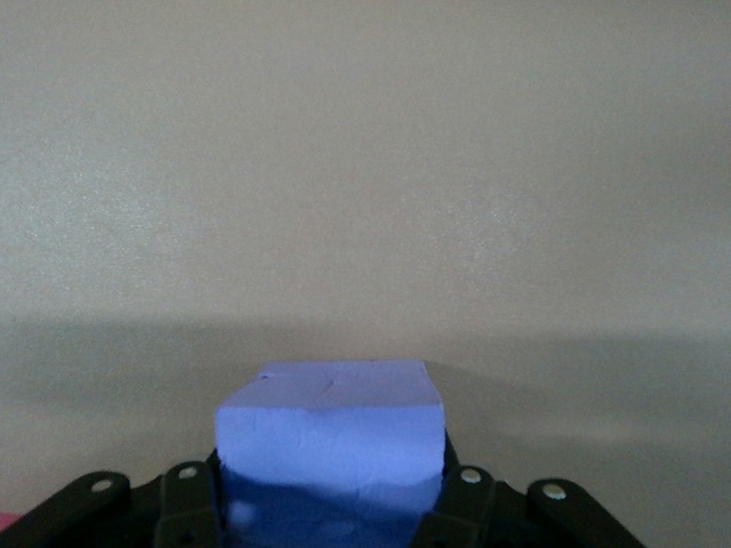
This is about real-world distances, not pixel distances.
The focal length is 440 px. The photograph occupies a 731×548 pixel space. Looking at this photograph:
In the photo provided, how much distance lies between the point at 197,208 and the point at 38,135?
67 mm

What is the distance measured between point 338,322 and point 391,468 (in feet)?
0.226

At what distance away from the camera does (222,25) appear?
0.565ft

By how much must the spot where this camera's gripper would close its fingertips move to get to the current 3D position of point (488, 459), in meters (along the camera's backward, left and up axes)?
(-0.007, -0.057, -0.008)

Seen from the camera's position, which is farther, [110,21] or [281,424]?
[110,21]

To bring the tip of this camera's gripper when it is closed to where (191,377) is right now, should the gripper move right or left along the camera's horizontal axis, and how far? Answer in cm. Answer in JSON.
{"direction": "left", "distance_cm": 5.8}

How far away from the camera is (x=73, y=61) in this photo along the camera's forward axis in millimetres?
170

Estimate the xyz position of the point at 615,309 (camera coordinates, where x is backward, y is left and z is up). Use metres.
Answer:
(-0.174, -0.097, -0.012)

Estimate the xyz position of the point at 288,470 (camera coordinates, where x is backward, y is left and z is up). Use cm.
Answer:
(-11.2, 2.1, -4.9)

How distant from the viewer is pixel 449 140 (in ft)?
0.570

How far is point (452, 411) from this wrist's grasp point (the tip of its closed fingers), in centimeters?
4.5

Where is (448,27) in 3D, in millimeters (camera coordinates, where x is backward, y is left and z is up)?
(-175, -32, 100)

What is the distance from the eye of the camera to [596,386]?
0.173m

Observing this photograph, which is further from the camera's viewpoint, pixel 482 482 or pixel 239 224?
pixel 239 224

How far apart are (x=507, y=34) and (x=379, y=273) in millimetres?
109

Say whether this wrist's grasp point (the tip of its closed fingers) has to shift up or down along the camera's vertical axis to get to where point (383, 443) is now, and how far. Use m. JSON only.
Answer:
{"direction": "up", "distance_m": 0.021}

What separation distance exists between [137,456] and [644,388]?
0.199 meters

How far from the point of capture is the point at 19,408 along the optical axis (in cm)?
16.6

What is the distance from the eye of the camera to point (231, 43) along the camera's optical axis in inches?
6.77

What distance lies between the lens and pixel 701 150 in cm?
17.7

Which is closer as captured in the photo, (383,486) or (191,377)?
(383,486)

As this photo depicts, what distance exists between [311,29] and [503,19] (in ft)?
0.252

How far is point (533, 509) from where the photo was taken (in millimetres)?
104

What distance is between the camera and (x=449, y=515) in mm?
92

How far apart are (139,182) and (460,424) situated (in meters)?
0.155
